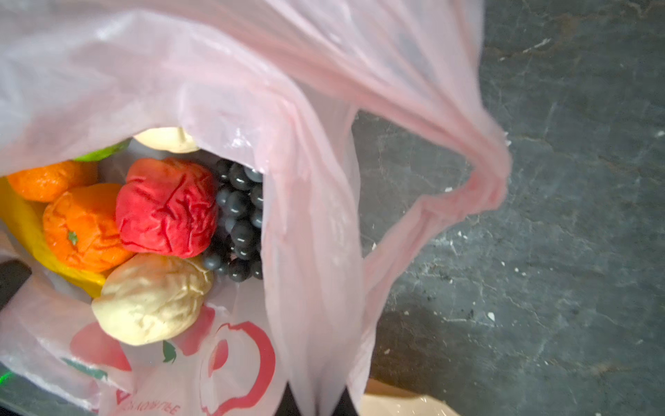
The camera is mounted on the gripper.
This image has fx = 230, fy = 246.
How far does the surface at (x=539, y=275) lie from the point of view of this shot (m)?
~0.205 m

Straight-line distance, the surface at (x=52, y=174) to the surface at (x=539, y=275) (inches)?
~15.7 in

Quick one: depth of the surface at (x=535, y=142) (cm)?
~18.0 cm

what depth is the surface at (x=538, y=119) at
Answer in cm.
~17.6 cm

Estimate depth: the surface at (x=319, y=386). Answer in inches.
~2.6 in

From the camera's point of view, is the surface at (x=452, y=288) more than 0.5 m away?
nope

